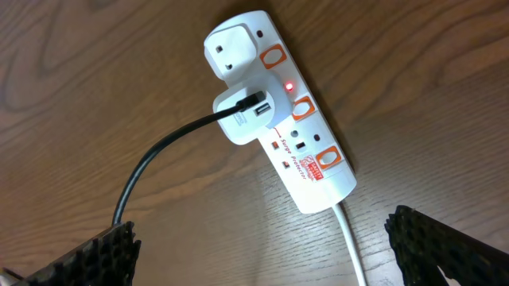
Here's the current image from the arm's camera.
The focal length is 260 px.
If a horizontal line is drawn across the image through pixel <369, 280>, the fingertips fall above it.
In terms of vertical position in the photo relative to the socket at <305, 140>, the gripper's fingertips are further down.
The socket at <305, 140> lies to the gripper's right.
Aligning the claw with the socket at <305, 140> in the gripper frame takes 0.049 meters right and 0.029 meters down.
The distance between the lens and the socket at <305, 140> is 0.246 meters.
